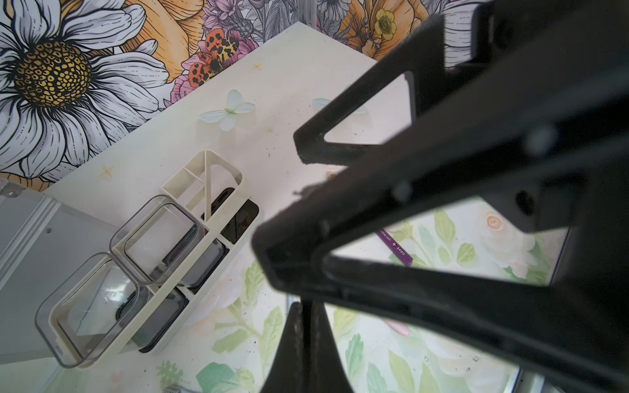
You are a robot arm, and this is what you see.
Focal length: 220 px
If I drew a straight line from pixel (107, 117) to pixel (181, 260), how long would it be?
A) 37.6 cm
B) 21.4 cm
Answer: A)
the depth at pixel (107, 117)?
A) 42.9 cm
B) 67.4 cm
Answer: A)
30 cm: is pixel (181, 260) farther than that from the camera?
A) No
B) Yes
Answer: A)
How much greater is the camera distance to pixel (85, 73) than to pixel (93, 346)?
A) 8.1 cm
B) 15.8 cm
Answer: B)
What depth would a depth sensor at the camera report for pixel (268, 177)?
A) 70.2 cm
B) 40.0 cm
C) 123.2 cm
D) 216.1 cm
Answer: B)
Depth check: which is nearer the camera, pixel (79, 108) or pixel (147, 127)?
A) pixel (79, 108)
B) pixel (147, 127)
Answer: A)
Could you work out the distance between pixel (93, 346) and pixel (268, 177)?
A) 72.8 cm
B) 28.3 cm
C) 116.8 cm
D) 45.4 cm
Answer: B)
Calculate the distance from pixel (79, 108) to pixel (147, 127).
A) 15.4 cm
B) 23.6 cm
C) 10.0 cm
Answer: C)
